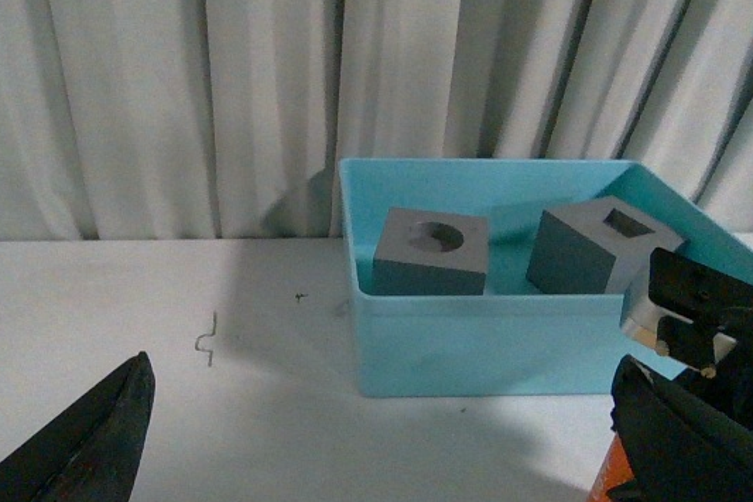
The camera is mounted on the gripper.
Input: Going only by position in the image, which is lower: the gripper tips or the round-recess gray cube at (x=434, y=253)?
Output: The gripper tips are lower in the image.
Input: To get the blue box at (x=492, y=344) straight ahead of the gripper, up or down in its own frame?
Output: In the gripper's own frame, pointing straight at the blue box at (x=492, y=344) requires the gripper to move down.
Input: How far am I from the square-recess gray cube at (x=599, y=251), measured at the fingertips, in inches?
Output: About 17.2 in from the square-recess gray cube at (x=599, y=251).
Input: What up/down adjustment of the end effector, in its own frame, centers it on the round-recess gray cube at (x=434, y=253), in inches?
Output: The up/down move of the end effector in its own frame that lines it up with the round-recess gray cube at (x=434, y=253) is 6.2 in down.
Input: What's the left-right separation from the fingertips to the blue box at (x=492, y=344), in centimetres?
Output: Best guess: 11.5 cm to the right.
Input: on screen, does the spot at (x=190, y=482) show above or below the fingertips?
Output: The spot at (x=190, y=482) appears below the fingertips in the photo.
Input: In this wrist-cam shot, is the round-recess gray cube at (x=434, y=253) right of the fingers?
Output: yes
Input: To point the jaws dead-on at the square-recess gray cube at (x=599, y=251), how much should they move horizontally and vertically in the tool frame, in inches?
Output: Aligning the claw with the square-recess gray cube at (x=599, y=251) in the gripper's frame takes 9.0 in to the right and 6.9 in down.
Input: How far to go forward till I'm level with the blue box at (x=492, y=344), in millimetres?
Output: 235 mm along the approach axis.
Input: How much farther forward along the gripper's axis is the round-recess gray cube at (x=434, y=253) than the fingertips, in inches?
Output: I'd say 11.8 in.
